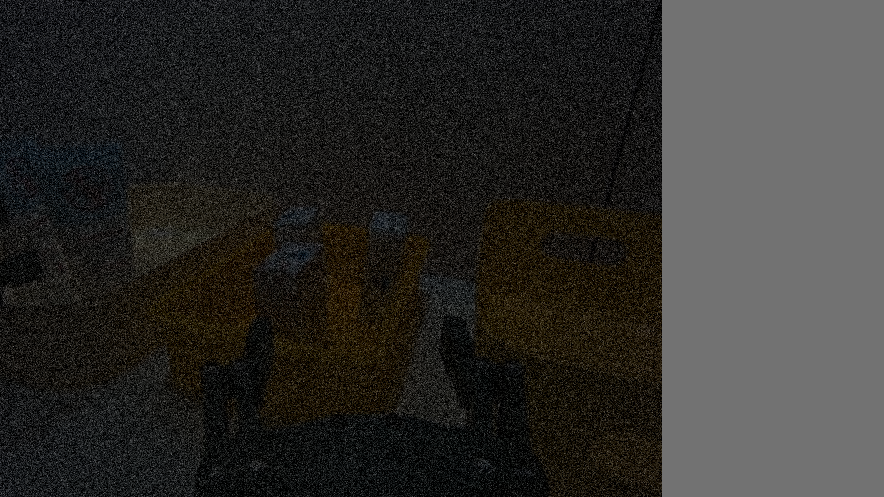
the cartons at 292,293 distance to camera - 29.1 cm.
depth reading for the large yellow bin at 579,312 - 43.4 cm.
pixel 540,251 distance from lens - 43.6 cm.
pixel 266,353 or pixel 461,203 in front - Pixel 266,353.
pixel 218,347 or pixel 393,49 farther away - Pixel 393,49.
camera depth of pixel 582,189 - 43.7 cm.
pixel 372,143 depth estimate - 50.1 cm.
